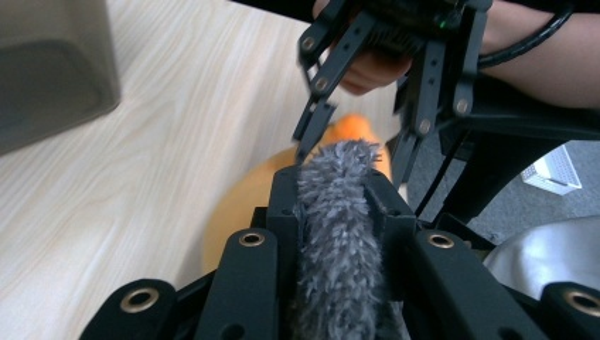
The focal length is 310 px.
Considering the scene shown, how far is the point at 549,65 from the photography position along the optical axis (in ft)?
0.934

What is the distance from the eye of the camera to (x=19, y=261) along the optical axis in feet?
0.621

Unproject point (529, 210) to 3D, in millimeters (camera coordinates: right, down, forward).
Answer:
(937, 164, 1243)

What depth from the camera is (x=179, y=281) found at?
202 millimetres

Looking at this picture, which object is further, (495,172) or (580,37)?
(495,172)

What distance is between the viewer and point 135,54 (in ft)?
1.044

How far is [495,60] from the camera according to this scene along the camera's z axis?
0.262m

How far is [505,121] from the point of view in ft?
1.012

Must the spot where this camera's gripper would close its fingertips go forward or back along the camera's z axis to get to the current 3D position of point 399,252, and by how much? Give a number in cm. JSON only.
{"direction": "back", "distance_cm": 3.5}

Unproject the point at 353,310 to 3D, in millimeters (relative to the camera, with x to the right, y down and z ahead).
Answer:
(12, 33, 72)

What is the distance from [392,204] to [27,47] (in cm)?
22.5

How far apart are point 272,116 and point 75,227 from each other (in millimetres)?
186

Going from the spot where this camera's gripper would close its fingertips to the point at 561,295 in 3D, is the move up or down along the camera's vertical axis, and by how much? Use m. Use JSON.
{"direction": "down", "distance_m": 0.016}

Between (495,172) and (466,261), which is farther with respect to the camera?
(495,172)

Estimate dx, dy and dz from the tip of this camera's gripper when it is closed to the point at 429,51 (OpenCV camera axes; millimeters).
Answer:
(57, -68, 44)

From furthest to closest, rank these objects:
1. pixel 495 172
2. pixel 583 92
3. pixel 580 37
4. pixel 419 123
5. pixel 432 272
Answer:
pixel 495 172 > pixel 583 92 > pixel 580 37 > pixel 419 123 > pixel 432 272

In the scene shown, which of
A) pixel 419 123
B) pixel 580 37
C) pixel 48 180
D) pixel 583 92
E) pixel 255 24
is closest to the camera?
pixel 419 123

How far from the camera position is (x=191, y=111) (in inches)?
11.42

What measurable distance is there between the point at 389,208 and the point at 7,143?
27.6 cm

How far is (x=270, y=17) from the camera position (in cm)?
41.7

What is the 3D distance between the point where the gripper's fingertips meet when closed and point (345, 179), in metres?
0.021

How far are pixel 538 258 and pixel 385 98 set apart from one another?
230 mm

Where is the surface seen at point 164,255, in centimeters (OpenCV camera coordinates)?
(-9.3, 5.9, 21.0)

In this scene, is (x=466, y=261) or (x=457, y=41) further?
(x=457, y=41)

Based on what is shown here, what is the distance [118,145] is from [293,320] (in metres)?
0.237

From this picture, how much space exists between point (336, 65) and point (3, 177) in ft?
0.800

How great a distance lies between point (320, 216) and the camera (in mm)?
85
